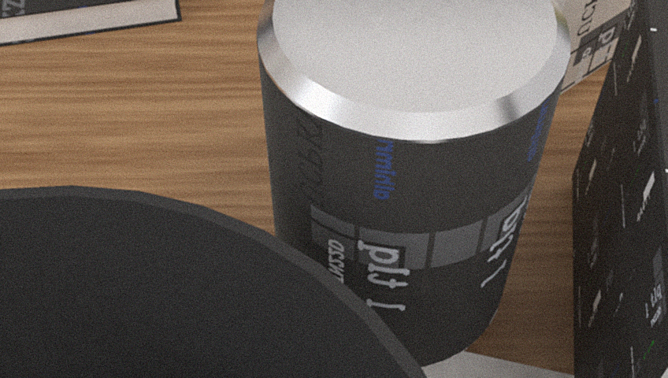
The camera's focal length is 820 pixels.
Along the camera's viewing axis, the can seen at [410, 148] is 0.173 m out.
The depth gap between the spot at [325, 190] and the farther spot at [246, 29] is 0.169 m.
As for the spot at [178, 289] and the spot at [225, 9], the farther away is the spot at [225, 9].
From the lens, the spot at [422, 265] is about 0.206 m away.
